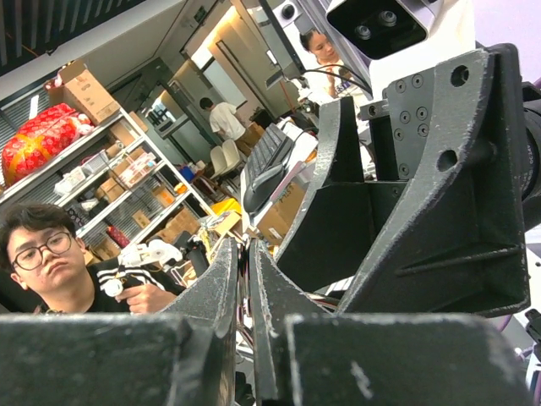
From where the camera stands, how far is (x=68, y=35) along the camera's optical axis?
3.690 m

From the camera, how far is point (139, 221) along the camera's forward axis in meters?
3.430

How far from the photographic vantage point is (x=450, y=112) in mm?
138

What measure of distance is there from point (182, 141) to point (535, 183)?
5142 mm

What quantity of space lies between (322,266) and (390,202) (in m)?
0.050

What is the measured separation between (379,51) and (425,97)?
0.199 ft

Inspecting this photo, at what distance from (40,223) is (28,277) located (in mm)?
122

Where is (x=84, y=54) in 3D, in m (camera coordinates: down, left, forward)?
(-1.590, 1.988, 3.769)

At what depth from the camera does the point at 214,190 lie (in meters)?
4.625

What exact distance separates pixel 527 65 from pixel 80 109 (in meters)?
3.337

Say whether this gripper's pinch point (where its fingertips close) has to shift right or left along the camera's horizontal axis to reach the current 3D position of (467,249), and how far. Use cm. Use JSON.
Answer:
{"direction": "right", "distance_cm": 8.9}

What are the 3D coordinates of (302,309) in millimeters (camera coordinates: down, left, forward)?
(23, -7, 80)

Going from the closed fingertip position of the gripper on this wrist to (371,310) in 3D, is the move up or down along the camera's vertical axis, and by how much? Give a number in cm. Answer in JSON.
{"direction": "down", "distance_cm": 2.1}

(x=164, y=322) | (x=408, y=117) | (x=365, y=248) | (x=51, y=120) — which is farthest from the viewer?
(x=51, y=120)

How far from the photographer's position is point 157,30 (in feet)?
15.408

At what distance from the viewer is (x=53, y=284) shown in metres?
0.787

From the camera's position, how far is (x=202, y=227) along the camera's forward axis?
347.3 centimetres

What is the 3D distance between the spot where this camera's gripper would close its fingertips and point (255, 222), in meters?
0.461

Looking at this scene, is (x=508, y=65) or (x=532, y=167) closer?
(x=508, y=65)

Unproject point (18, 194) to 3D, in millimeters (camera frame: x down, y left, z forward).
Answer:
(-68, 2139, 2946)

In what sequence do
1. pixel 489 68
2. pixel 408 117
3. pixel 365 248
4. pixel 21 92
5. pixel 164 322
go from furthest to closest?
pixel 21 92 → pixel 365 248 → pixel 408 117 → pixel 489 68 → pixel 164 322

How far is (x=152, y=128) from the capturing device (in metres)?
5.007

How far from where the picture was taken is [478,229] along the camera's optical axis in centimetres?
15.3

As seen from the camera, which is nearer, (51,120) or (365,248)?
(365,248)

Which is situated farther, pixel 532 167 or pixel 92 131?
pixel 92 131

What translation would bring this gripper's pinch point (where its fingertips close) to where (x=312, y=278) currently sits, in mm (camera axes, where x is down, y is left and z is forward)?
(22, -33, 45)

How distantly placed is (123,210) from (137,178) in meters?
0.340
